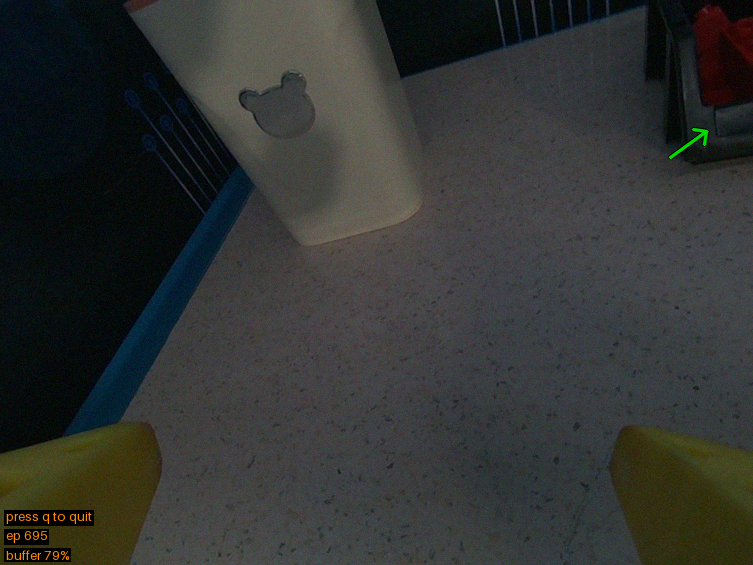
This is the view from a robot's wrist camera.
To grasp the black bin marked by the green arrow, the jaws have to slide right.
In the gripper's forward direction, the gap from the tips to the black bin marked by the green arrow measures 199 mm.
